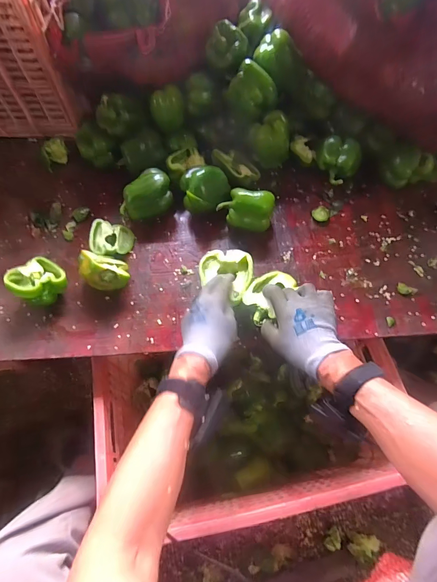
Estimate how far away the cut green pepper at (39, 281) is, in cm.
53.0
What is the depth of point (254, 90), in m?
0.572
